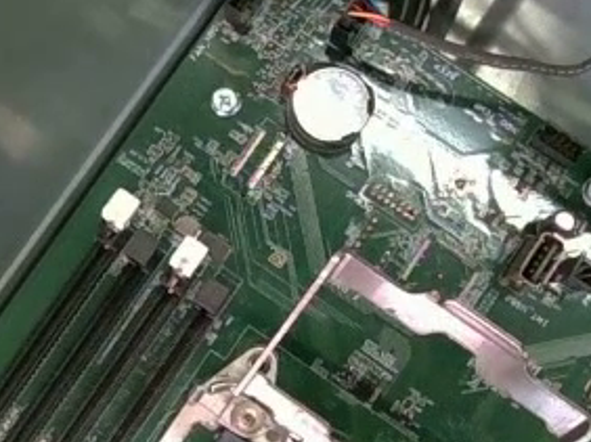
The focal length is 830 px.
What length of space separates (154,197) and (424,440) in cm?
9.4

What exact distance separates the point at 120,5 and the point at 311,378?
0.341 ft

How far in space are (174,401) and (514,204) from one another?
0.102 m

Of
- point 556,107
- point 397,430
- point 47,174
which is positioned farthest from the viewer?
point 556,107

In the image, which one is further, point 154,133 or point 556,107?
point 556,107

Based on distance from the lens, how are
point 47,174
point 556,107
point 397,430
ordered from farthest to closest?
point 556,107 → point 397,430 → point 47,174

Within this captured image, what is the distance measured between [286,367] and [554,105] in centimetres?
10.7

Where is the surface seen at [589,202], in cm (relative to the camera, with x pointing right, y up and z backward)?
(7.7, 0.5, -22.4)

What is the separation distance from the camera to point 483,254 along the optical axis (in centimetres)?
22.1

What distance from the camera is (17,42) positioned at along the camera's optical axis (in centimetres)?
13.5

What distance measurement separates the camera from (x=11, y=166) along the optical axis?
0.165 meters

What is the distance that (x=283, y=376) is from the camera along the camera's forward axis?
213mm

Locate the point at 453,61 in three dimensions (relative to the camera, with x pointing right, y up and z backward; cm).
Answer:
(4.2, 4.3, -22.8)

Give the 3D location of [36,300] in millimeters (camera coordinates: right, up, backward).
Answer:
(-67, -21, -211)

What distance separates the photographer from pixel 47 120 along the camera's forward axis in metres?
0.168

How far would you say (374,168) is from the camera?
0.729ft

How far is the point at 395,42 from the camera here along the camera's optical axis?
22.8 centimetres

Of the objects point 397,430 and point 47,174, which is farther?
point 397,430

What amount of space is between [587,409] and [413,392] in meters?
0.045

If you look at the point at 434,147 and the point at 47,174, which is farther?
the point at 434,147

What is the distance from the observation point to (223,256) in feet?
0.709

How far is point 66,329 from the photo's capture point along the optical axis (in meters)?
0.209

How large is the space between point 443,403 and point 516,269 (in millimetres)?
39
